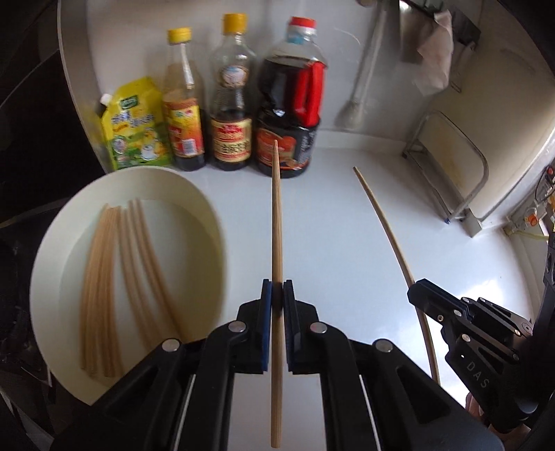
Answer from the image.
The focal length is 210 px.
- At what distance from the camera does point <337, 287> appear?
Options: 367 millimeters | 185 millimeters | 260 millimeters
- 260 millimeters
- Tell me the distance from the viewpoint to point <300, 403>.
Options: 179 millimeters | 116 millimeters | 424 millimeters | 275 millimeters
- 179 millimeters
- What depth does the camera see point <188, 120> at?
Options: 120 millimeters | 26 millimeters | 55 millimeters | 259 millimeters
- 259 millimeters
